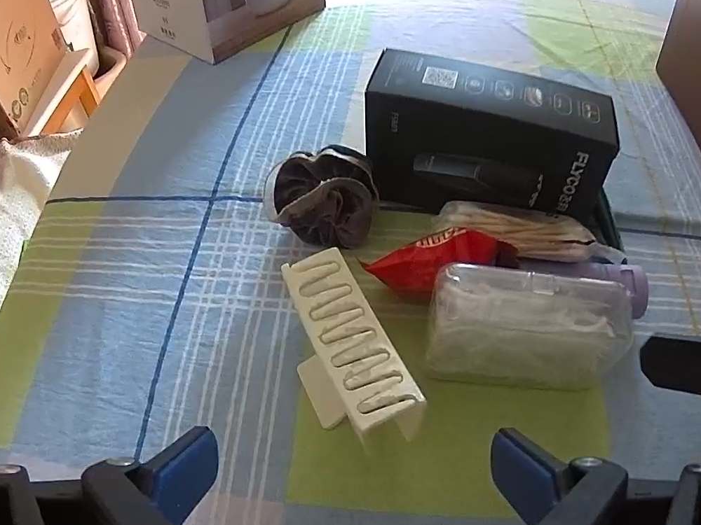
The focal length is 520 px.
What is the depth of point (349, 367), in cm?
19.8
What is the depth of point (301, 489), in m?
0.214
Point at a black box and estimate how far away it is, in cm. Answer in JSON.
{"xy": [453, 129], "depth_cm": 24.4}
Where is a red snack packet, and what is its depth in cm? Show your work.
Location: (409, 269)
Endpoints: (386, 284), (494, 238)
Span in pixels = sqrt((494 - 386)**2 + (284 - 238)**2) = 117 px
Physical span ~ 5.3 cm
Depth = focal length * physical span / span in pixels = 520 * 5.3 / 117 = 23.6 cm
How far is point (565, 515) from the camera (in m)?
0.076
